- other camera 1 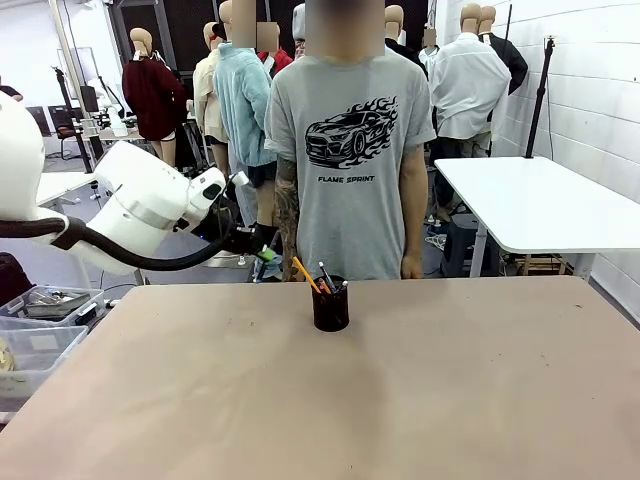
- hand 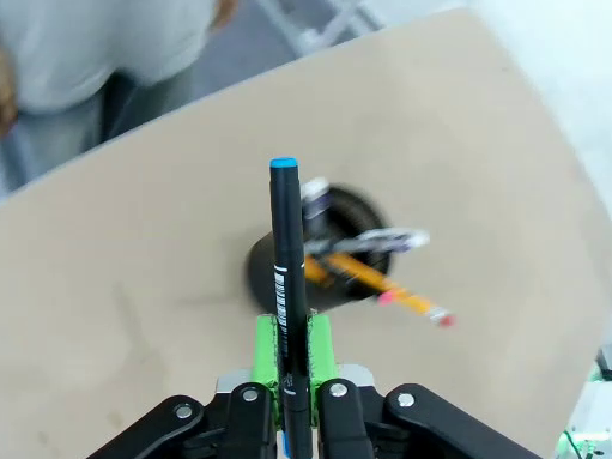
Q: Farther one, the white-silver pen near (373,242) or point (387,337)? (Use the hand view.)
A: point (387,337)
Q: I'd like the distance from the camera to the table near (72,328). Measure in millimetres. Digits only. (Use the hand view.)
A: 284
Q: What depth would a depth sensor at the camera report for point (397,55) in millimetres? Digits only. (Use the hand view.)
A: 545
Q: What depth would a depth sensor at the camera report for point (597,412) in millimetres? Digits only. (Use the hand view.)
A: 659
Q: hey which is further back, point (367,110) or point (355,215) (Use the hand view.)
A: point (367,110)
